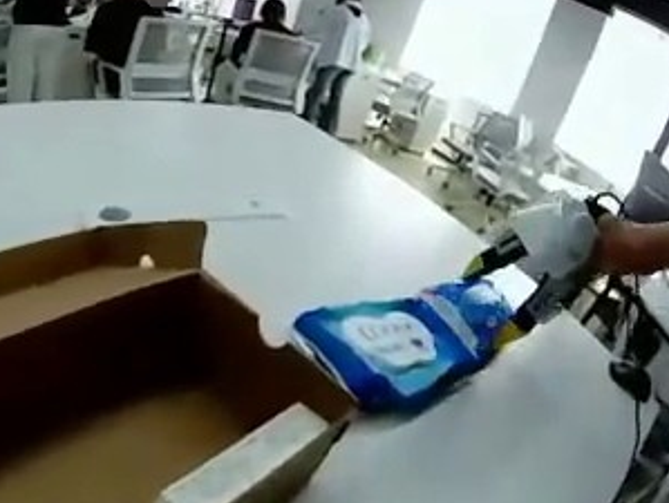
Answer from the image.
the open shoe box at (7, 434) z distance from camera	23.5 centimeters
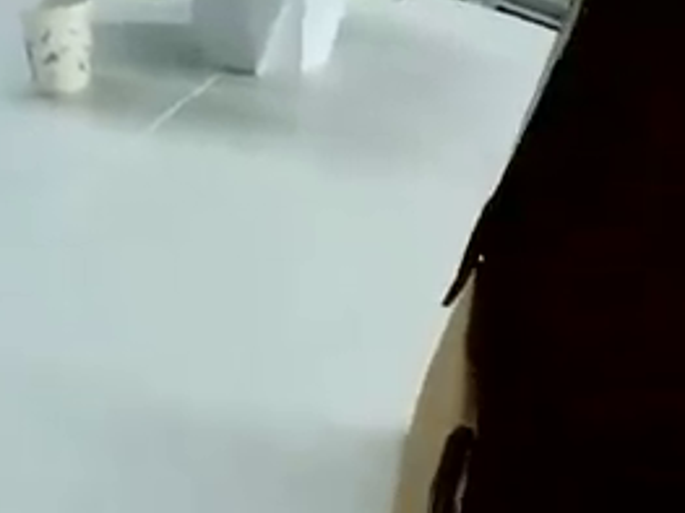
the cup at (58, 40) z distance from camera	38.7 centimeters
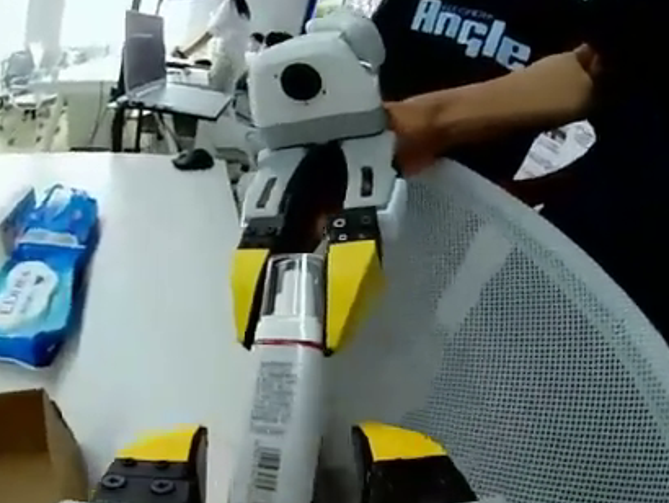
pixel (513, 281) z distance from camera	23.5 centimeters
